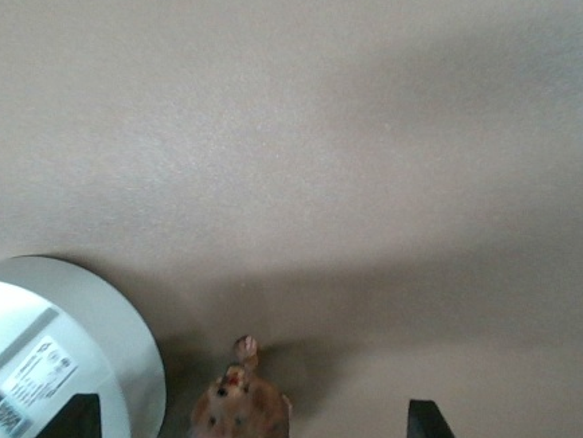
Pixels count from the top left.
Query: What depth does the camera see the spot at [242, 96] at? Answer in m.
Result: 0.207 m
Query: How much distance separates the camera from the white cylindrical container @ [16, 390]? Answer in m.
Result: 0.216 m
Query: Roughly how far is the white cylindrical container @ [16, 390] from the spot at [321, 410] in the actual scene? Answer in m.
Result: 0.131 m
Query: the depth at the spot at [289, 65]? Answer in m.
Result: 0.202 m
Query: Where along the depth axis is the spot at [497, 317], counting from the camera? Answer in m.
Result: 0.208 m
